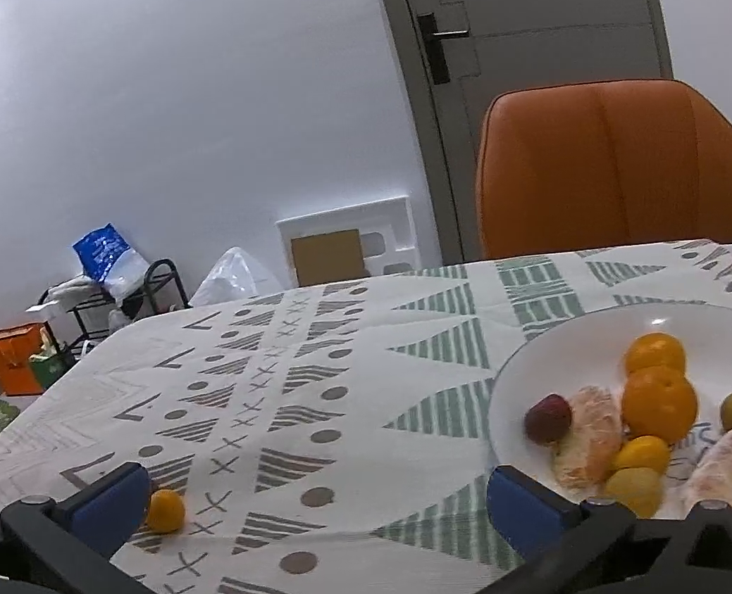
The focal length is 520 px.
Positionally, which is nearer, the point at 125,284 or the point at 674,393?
the point at 674,393

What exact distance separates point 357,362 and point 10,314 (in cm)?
247.8

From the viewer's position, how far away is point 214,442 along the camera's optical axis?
1.049 ft

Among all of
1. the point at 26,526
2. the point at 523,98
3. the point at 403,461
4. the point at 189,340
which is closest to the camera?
the point at 26,526

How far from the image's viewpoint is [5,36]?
160.0 cm

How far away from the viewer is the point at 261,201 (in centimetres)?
177.9

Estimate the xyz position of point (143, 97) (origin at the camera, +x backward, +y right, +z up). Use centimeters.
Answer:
(-167.2, -77.6, 73.4)

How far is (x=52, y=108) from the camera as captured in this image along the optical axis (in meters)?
1.720

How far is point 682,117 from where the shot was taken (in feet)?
2.137

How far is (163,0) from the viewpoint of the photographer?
59.68 inches

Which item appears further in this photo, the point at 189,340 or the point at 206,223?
the point at 206,223

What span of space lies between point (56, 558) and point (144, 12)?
6.393ft

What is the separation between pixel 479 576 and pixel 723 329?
208 mm

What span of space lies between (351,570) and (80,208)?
6.817ft

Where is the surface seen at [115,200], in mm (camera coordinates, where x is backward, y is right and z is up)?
(-1851, -955, 392)

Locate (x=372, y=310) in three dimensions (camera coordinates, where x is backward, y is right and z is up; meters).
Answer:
(-0.469, 0.006, -0.012)

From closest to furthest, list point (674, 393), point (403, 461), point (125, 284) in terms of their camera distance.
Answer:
point (674, 393) < point (403, 461) < point (125, 284)

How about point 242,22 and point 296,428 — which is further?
point 242,22

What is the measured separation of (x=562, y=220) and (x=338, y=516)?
56.0 cm

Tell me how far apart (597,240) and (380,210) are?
1.067m

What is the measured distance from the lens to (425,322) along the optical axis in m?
0.421

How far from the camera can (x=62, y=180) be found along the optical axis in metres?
1.841

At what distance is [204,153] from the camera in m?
1.735
